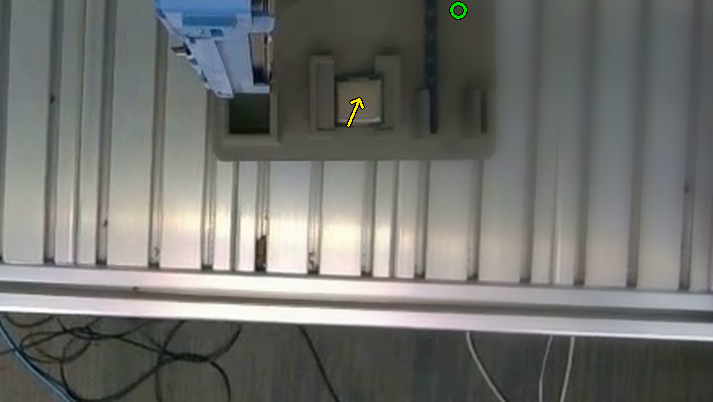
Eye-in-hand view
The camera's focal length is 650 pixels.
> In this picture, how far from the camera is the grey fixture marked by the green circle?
47.0 centimetres
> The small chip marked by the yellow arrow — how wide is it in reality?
3.2 centimetres
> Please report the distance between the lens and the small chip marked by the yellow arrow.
46.4 centimetres
